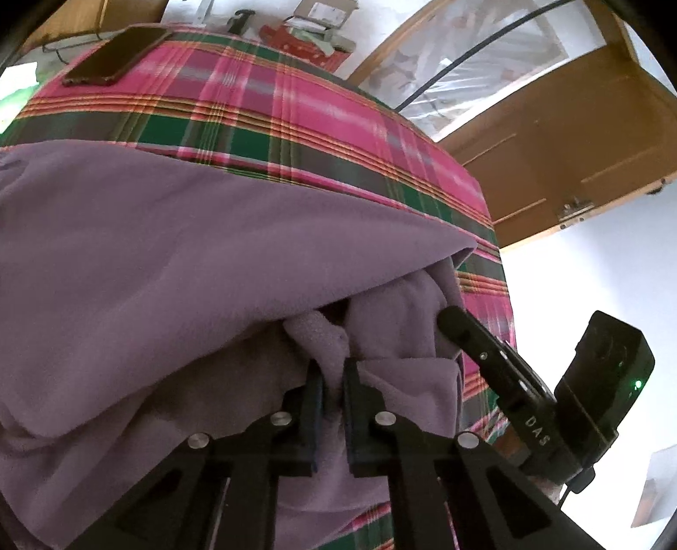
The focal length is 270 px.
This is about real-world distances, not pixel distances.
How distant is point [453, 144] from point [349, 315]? 182.0 centimeters
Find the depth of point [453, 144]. 152.4 centimeters
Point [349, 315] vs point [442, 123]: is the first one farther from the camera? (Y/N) N
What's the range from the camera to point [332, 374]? 11.1 centimeters
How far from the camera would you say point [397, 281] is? 15.9 centimeters
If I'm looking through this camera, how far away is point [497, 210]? 107.6 centimeters
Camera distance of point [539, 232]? 84.5 centimeters
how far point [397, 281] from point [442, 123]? 189.4 centimeters
